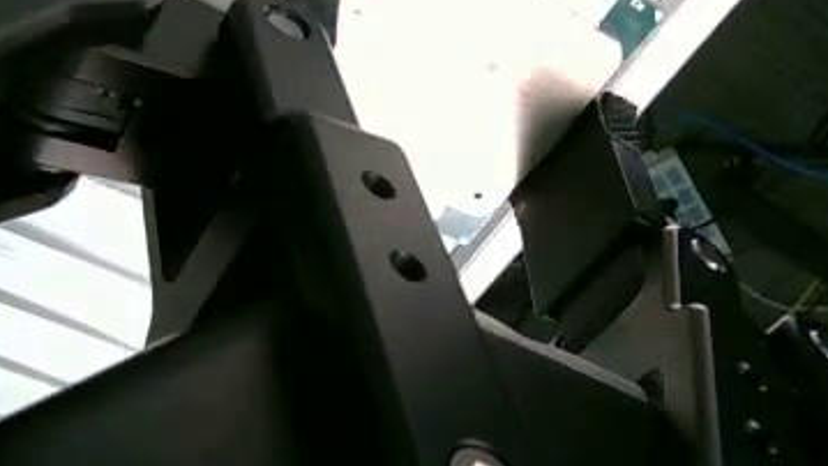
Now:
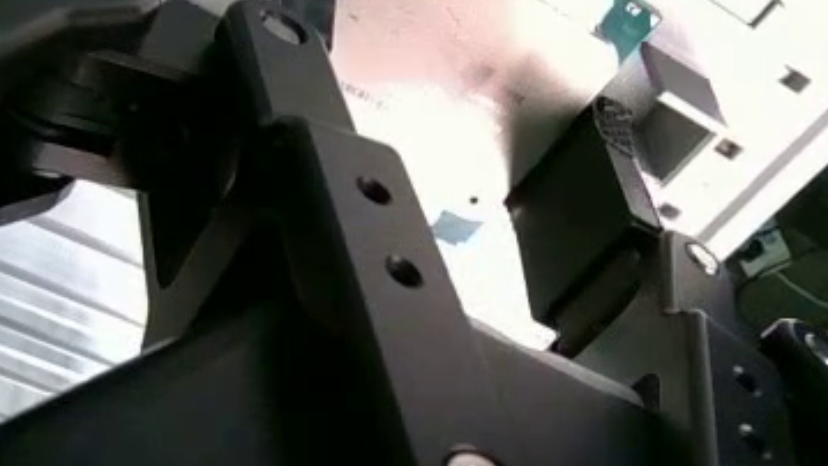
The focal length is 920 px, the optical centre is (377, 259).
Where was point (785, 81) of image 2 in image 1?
hidden
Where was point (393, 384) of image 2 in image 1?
on the gripper
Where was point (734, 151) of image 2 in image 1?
hidden
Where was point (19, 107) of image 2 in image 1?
on the gripper
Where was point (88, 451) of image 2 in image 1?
on the gripper
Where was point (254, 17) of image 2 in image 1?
on the gripper
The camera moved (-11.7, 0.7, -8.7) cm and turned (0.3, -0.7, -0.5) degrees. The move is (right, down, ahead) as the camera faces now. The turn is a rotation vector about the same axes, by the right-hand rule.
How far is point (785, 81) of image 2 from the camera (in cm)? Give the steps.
In image 1: hidden, so can't triangulate
Depth: about 38.3 cm
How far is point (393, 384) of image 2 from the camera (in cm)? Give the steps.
In image 1: it moves with the camera, so can't triangulate
Depth: about 7.2 cm
